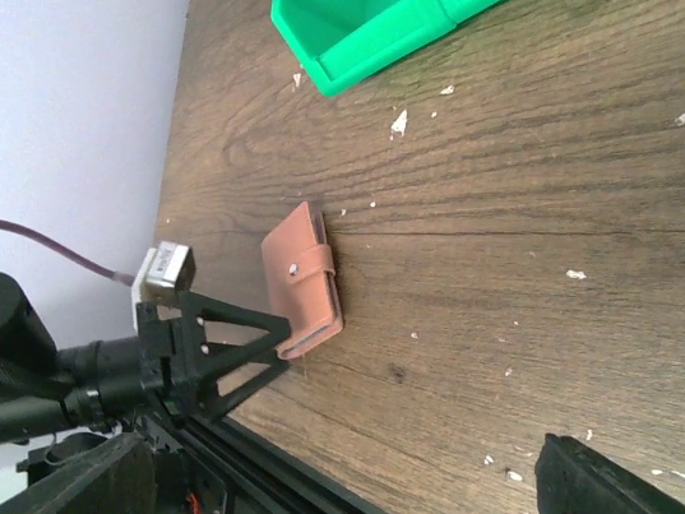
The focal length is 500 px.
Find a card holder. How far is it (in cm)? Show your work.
Position in the image: (302, 282)
Endpoints: (290, 214), (312, 349)
Apparent size = √((312 - 290)² + (349 - 214)²) = 137 px
True size ≈ 11.2 cm
Depth = focal length × true size / apparent size = 500 × 11.2 / 137 = 40.9 cm
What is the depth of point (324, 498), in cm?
36.8
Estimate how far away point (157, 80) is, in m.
0.78
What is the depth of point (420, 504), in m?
0.29
